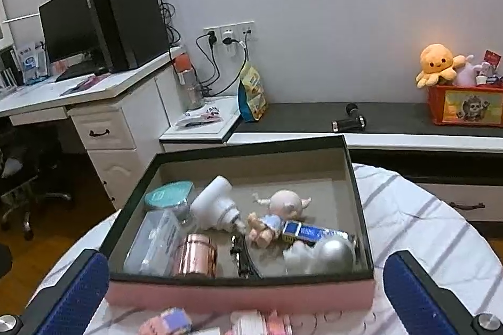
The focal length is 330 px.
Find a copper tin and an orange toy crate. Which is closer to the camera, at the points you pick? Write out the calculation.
Copper tin: at (196, 256), depth ≈ 31.5 cm
Orange toy crate: at (469, 107), depth ≈ 100.1 cm
Depths: 31.5 < 100.1
Closer to the camera: copper tin
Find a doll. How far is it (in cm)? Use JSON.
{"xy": [277, 213], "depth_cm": 36.8}
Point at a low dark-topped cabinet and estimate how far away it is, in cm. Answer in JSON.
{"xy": [383, 131], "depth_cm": 111.8}
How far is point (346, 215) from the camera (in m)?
0.380
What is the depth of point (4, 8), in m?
1.751
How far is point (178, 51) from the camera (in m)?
1.452
